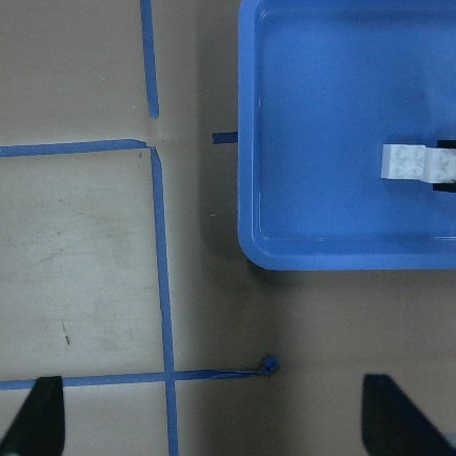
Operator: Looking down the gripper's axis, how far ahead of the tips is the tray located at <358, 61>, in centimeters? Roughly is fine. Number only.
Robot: 32
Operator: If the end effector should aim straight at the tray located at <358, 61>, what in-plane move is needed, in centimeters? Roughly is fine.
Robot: 16 to the right / 16 up
